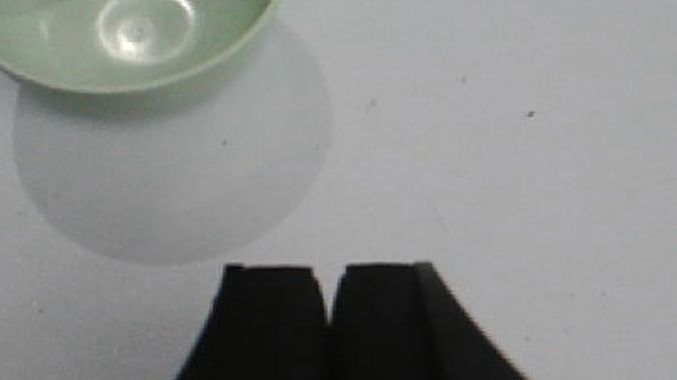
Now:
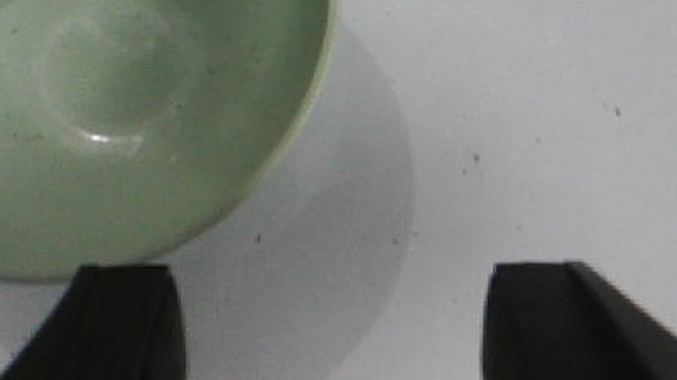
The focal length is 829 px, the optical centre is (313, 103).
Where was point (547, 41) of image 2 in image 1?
[421, 41]
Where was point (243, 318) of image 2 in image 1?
[212, 188]
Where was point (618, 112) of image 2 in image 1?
[464, 82]
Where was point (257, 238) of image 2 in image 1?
[225, 142]
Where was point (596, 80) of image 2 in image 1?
[451, 64]
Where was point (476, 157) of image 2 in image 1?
[373, 103]
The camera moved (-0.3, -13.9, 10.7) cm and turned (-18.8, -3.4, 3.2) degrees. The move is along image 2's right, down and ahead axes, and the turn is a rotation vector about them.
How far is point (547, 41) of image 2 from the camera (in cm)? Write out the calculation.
Same point in image 1: (421, 41)
Lens distortion: small
Without the rotation = (421, 41) rotated by (18.8, 3.4, -3.2) degrees = (471, -261)
Parallax in y = -261 - 41 = -302 px
Pixels from centre = -261 - 103 = -364 px
Depth = (focal length · move down - pixels from centre · move ahead) / parallax = (829 · (-13.9) - (-364) · 10.7) / (-302) = (-11523.1 - (-3894.8)) / (-302) = -7628.3 / (-302) = 25.3 cm
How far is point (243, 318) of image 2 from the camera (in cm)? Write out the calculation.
Same point in image 1: (212, 188)
Lens distortion: small
Without the rotation = (212, 188) rotated by (18.8, 3.4, -3.2) degrees = (258, -83)
Parallax in y = -83 - 318 = -401 px
Pixels from centre = -83 - 103 = -186 px
Depth = (focal length · move down - pixels from centre · move ahead) / parallax = (829 · (-13.9) - (-186) · 10.7) / (-401) = (-11523.1 - (-1990.2)) / (-401) = -9532.9 / (-401) = 23.8 cm
